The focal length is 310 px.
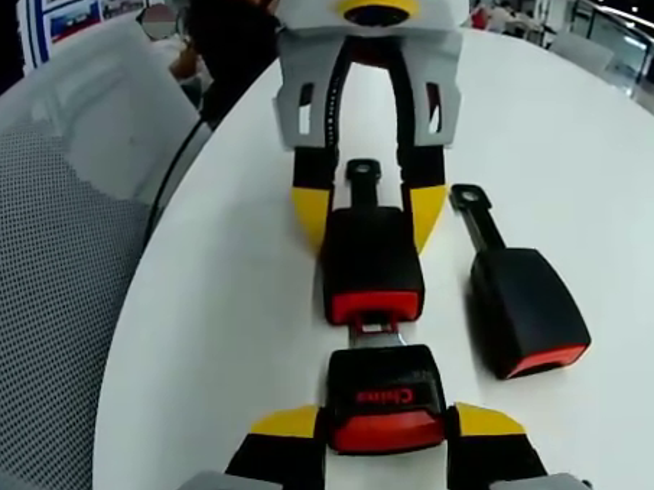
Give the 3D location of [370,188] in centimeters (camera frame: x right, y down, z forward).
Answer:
(3.3, -4.4, 23.4)

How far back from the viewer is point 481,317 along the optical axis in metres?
0.148

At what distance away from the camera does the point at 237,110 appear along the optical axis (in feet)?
1.297

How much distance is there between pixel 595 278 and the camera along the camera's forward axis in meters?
0.162

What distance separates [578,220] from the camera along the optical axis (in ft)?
0.668

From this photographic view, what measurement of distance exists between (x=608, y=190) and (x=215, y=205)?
40.8cm

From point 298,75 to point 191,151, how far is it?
0.234 m

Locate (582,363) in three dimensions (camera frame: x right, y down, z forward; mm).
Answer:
(149, 71, 125)

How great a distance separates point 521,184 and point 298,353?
0.242 m

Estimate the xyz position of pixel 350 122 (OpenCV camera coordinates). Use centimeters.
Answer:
(2.3, -14.1, 33.3)

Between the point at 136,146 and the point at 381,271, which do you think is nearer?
the point at 381,271

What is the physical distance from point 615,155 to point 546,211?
10.56 inches

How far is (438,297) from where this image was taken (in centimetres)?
17.1

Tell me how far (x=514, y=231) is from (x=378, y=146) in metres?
0.155

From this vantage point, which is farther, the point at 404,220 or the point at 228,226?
the point at 228,226

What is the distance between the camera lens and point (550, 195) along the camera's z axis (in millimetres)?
227

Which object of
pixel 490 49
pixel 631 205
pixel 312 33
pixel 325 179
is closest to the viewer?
pixel 312 33

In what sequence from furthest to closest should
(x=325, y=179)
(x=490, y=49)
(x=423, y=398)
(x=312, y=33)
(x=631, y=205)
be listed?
(x=490, y=49)
(x=631, y=205)
(x=325, y=179)
(x=312, y=33)
(x=423, y=398)

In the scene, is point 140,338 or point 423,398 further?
point 140,338

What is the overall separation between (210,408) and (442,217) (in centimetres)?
19.8

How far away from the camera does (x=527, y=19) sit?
3001 mm

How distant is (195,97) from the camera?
1.343 m

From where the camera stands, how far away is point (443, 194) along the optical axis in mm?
167
